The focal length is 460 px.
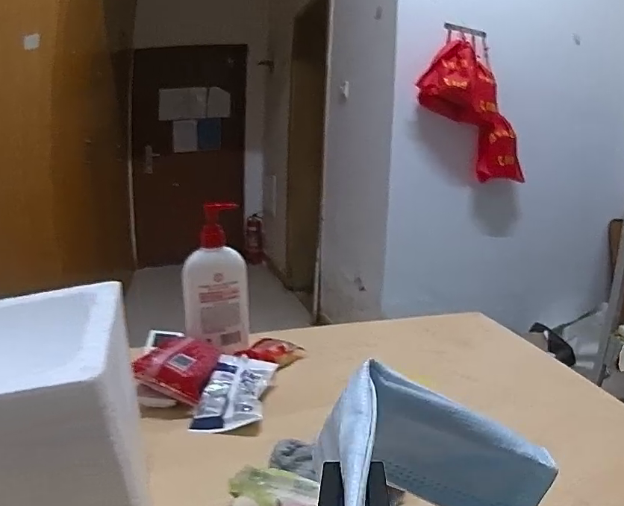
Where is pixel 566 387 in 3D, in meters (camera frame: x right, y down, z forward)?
(0.321, 0.158, 0.496)

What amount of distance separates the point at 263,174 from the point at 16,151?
283.0cm

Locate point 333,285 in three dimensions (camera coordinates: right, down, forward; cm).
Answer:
(11.3, 17.1, 244.5)

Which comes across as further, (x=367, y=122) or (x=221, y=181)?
(x=221, y=181)

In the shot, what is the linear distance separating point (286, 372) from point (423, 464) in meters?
0.425

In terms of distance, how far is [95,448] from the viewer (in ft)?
0.684

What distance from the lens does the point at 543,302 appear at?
6.885ft

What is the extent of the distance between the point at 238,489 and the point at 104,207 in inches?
105.12

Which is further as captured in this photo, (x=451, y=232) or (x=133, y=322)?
(x=133, y=322)

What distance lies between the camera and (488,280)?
1978 mm

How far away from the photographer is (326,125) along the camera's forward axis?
2.458m

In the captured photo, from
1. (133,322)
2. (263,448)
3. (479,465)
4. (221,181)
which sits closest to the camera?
(479,465)

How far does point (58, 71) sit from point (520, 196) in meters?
2.004

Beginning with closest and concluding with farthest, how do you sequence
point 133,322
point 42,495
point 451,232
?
1. point 42,495
2. point 451,232
3. point 133,322

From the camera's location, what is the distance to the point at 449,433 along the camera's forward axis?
0.439 ft

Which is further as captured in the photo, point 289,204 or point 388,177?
point 289,204

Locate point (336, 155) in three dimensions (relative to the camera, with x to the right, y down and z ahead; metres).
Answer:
(0.117, -0.506, 2.331)

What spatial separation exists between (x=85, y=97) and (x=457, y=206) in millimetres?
1837

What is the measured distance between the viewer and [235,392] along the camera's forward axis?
45.8cm

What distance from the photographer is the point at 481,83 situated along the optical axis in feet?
5.382

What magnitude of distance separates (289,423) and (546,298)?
80.83 inches

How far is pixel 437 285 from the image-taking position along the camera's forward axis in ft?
6.267

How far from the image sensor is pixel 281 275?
3.590 m
